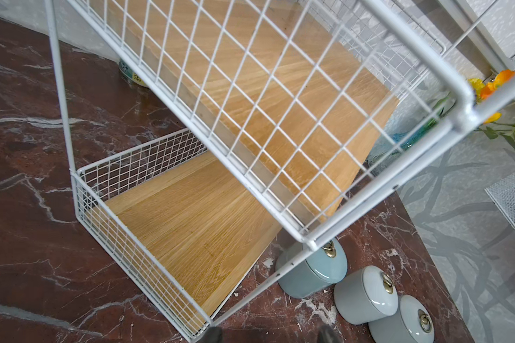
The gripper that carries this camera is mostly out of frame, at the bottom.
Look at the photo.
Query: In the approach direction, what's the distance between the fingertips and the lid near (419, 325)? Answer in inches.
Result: about 7.3 in
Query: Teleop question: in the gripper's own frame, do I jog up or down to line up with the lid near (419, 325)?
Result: down
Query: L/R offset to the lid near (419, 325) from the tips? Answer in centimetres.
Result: right 23.5 cm
